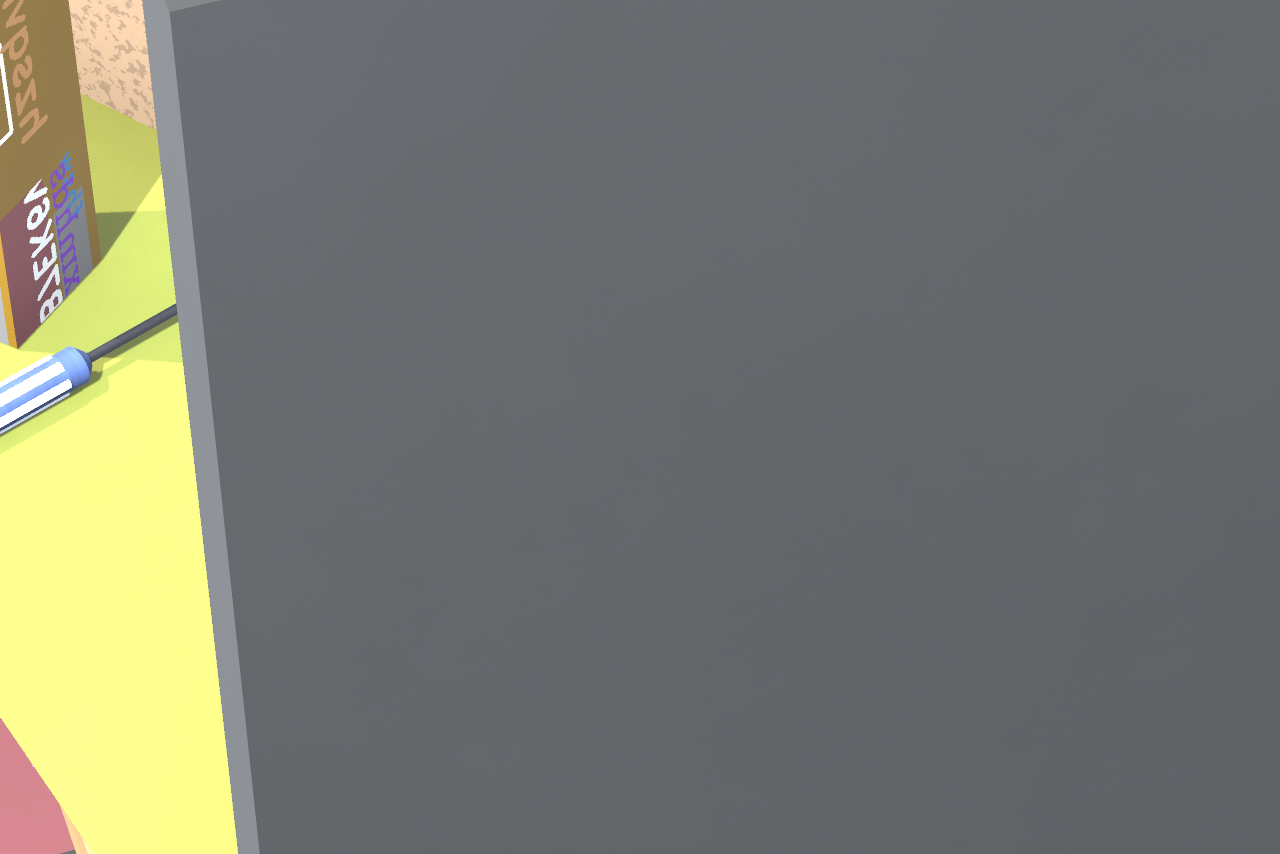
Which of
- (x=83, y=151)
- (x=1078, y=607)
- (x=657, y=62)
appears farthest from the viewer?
(x=83, y=151)

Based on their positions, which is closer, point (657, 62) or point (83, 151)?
point (657, 62)

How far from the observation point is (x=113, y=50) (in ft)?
4.65

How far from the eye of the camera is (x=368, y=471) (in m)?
0.74

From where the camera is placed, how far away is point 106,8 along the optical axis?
1.41 meters

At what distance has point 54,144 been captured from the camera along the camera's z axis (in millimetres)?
1337

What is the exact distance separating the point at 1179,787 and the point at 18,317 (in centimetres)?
56.6

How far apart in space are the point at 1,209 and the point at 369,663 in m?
0.57

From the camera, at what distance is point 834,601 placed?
80.5 cm

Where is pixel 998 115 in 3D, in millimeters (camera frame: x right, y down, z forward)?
(58, -50, 735)

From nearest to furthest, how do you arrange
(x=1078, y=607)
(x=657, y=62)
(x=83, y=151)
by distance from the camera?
(x=657, y=62) < (x=1078, y=607) < (x=83, y=151)

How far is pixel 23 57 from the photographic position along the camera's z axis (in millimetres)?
1303

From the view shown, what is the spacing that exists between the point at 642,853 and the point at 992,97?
0.580ft

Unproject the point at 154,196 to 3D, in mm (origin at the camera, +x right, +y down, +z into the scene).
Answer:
(-150, -71, 1408)

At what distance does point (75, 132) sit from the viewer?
134.5cm

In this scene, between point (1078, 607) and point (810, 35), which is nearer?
point (810, 35)

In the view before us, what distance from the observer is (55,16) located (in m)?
1.31

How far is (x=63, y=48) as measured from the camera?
1321 mm

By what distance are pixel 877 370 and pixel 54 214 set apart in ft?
2.05

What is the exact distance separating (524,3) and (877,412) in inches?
4.86

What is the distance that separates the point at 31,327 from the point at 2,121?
3.22 inches

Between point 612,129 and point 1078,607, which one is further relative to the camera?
point 1078,607

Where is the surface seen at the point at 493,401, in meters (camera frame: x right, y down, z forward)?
(-0.024, -0.004, 0.741)
